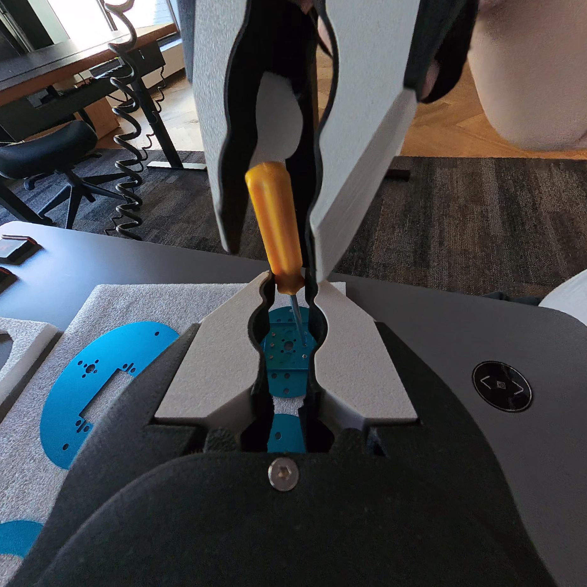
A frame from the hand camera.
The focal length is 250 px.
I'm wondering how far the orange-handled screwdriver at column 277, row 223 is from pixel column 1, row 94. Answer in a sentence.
The distance separating pixel column 1, row 94 and the orange-handled screwdriver at column 277, row 223 is roughly 1346 mm.
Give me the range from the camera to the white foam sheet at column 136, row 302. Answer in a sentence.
From the viewpoint of this photo, the white foam sheet at column 136, row 302 is 266 mm away.
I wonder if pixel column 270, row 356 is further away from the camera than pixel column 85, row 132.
no
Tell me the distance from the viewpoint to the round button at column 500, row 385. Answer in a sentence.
The round button at column 500, row 385 is at a depth of 177 mm.
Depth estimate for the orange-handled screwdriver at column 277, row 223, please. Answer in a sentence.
The estimated depth of the orange-handled screwdriver at column 277, row 223 from the camera is 102 mm.
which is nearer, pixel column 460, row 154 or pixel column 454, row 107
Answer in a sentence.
Measured from the camera, the closer of pixel column 460, row 154 and pixel column 454, row 107 is pixel column 460, row 154.
